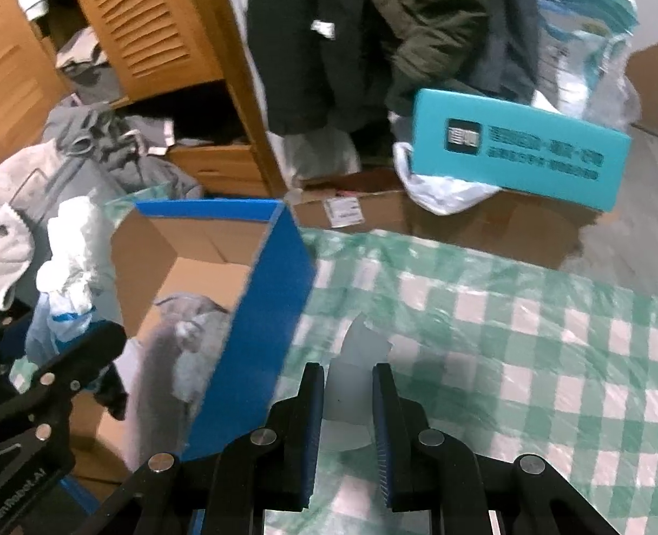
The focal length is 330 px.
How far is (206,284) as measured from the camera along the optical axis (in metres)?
0.400

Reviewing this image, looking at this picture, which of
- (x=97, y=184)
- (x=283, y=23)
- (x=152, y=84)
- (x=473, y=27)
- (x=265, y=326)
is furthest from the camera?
(x=152, y=84)

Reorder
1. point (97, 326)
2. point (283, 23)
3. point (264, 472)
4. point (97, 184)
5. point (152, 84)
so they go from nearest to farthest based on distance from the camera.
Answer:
point (264, 472)
point (97, 326)
point (283, 23)
point (97, 184)
point (152, 84)

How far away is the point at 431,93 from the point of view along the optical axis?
409mm

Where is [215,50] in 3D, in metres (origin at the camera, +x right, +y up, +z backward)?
(-0.252, 0.477, -0.588)

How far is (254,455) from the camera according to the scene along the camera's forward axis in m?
0.068

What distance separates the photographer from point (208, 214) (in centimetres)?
32.6

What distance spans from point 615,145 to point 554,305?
0.979ft

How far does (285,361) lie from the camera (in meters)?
0.311

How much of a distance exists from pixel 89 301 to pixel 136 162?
3.227 feet

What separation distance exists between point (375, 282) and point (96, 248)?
0.843 ft

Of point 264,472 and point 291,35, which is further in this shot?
point 291,35

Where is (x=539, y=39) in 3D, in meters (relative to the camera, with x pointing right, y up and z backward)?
(0.270, 0.310, -0.299)

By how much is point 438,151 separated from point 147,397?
484 millimetres

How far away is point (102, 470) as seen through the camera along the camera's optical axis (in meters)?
0.255

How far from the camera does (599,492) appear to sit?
178 mm

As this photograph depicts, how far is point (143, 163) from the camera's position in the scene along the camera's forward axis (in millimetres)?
895

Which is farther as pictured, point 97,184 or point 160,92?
point 160,92

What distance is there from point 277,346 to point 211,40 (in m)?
0.659

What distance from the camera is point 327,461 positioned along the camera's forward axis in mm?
249

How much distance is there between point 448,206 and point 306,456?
1.552 feet

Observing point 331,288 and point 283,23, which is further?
point 283,23

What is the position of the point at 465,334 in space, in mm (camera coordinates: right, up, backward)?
(130, -63, -295)
